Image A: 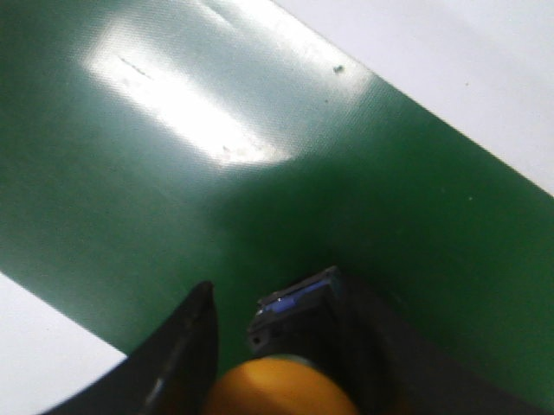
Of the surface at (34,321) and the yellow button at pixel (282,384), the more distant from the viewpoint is the surface at (34,321).
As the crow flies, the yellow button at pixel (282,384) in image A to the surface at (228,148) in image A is 9.4 centimetres.
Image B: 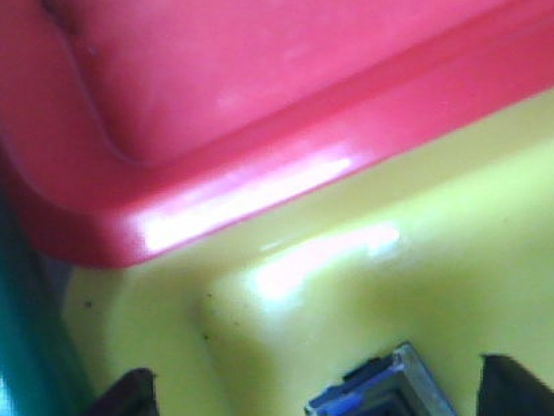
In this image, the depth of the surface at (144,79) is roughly 18.2 centimetres.
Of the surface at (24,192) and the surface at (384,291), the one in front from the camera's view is the surface at (24,192).
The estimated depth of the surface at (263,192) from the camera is 14.3 centimetres.
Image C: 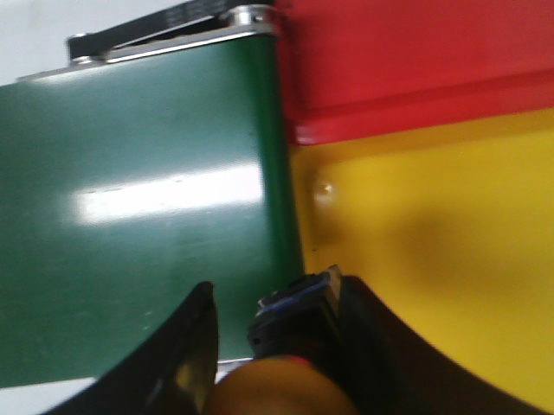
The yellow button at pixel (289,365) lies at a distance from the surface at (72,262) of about 15.8 centimetres.
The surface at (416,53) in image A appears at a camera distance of 23.5 centimetres.
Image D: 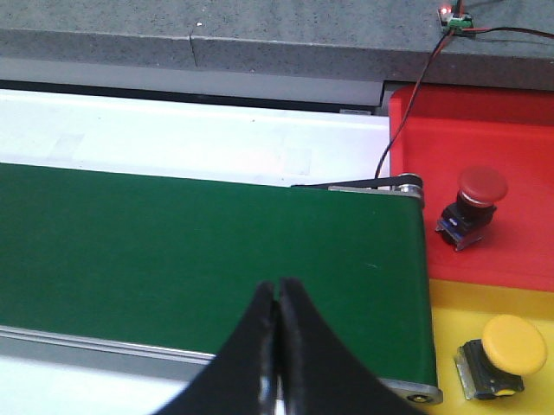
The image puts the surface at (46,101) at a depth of 56.9 centimetres.
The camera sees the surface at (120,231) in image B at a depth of 15.1 centimetres.
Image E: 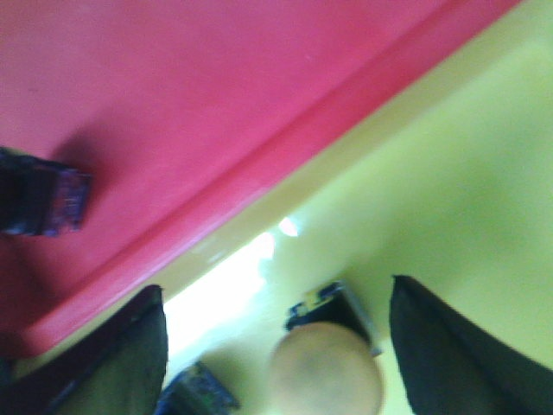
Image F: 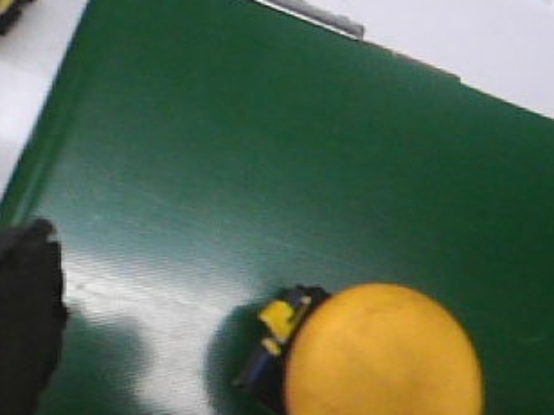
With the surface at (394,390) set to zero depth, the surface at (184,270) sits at 7.3 centimetres.
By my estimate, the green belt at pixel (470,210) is 25.9 centimetres from the camera.
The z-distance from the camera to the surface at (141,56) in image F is 24.7 centimetres.
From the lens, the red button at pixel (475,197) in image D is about 34.0 centimetres away.
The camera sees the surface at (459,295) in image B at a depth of 16.7 centimetres.
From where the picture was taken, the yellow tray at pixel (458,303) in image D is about 35.2 centimetres away.
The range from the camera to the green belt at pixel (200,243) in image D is 33.3 centimetres.
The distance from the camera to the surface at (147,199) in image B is 15.0 centimetres.
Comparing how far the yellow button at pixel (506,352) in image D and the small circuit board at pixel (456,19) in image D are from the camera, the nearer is the yellow button.
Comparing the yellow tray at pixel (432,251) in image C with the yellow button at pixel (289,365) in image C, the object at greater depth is the yellow tray.
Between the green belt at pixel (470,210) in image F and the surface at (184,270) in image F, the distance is 8.4 centimetres.
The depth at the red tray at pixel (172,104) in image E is 22.3 centimetres.
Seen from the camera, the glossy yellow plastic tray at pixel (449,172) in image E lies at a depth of 19.8 centimetres.
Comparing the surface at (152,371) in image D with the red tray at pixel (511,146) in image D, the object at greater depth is the red tray at pixel (511,146) in image D.
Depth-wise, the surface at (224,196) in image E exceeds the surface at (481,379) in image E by 11.6 centimetres.
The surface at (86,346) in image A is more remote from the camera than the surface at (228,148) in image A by 7.0 centimetres.
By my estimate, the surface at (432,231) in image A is 16.3 centimetres from the camera.
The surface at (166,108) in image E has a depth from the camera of 22.3 centimetres.
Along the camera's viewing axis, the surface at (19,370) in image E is 19.9 centimetres out.
